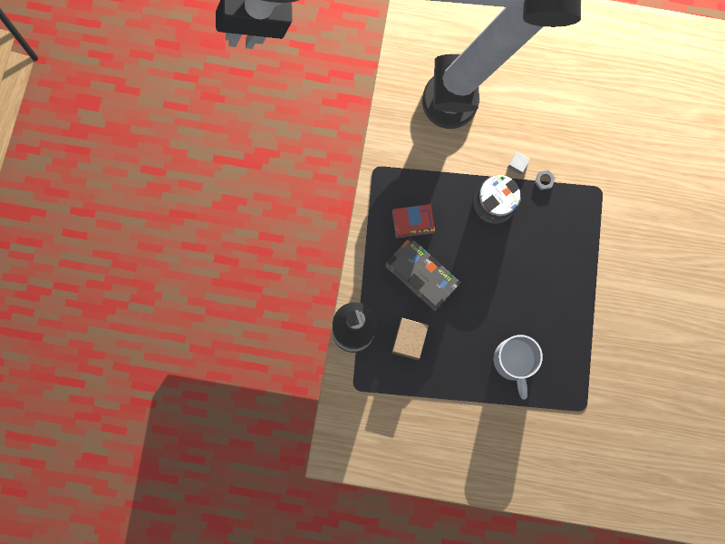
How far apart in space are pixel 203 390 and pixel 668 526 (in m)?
1.164

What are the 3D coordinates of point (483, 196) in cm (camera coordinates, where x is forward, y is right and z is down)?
(267.8, 21.6, -13.5)

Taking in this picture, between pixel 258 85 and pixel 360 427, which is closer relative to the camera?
pixel 360 427

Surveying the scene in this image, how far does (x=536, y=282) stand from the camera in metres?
2.758

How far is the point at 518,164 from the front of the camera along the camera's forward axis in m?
2.755

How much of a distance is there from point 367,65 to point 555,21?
144.9 cm

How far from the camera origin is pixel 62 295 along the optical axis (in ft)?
11.246

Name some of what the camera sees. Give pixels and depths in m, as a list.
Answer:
- bottle (353, 326): 2.441 m
- nut (540, 184): 2.761 m

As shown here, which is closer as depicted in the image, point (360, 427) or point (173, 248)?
point (360, 427)

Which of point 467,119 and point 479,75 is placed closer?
point 479,75

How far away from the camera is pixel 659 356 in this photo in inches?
108.30

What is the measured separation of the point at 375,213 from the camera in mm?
2766

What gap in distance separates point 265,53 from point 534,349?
1.153 metres

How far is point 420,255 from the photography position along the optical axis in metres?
2.686

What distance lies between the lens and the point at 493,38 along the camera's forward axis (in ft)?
7.508

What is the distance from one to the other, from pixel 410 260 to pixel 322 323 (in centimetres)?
78.2

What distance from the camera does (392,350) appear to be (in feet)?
8.864

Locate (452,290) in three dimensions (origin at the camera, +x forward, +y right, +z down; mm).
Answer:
(2680, 161, 33)
